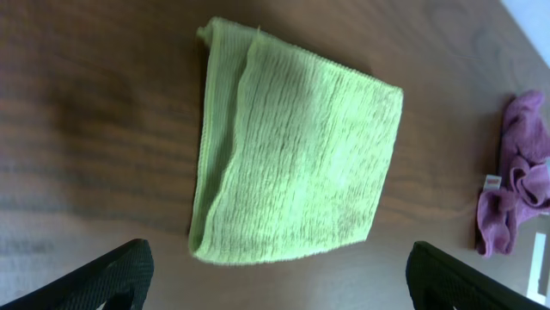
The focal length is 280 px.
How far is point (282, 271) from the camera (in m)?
0.222
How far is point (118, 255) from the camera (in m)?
0.078
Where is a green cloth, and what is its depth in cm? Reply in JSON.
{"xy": [301, 125], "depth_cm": 17.2}
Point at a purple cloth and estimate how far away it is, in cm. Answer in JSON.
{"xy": [509, 205], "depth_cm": 45.0}
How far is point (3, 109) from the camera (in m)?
0.120
